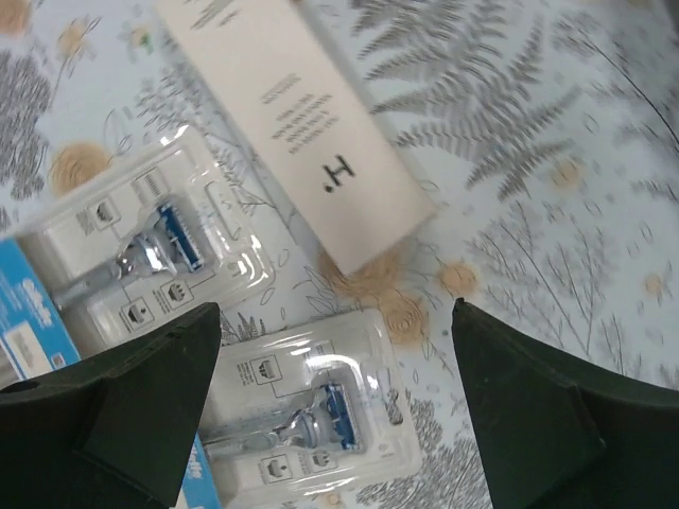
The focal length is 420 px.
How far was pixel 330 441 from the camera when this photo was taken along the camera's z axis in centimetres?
23.6

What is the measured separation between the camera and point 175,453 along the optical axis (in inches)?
4.27

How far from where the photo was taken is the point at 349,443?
23.7cm

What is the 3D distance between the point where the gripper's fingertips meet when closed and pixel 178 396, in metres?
0.059

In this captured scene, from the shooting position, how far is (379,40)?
22.5 cm

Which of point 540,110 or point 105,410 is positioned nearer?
point 105,410

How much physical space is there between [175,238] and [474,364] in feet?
0.581

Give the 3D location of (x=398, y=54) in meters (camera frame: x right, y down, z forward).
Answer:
(0.032, -0.111, 0.225)

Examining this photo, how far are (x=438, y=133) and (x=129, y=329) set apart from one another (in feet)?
0.701

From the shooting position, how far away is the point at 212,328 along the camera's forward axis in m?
0.140

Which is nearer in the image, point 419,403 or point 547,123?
point 547,123

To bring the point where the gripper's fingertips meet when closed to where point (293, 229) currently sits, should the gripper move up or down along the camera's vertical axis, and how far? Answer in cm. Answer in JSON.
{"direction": "up", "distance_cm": 3.6}

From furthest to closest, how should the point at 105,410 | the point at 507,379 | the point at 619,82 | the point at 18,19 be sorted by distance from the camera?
the point at 18,19 → the point at 619,82 → the point at 507,379 → the point at 105,410

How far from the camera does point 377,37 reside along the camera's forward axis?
8.87 inches

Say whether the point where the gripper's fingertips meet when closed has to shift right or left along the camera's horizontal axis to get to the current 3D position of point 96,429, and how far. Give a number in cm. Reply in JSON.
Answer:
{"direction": "left", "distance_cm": 4.2}

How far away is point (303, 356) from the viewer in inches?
9.59

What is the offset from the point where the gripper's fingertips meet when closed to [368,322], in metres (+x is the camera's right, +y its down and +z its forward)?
(0.018, 0.017, 0.089)

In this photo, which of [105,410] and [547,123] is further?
[547,123]

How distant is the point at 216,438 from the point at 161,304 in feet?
0.282

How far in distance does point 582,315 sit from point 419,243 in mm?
100

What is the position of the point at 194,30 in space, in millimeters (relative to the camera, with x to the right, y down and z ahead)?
(-70, -110, 199)

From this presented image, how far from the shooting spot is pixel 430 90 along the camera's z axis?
226 millimetres

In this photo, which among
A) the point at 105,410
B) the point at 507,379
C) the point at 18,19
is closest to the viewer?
the point at 105,410

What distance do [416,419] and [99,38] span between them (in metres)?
0.288

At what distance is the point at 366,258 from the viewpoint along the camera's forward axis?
20.4cm

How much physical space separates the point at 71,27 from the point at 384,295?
0.778 ft

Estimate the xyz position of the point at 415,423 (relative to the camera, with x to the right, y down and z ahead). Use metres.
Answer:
(0.045, 0.097, 0.245)
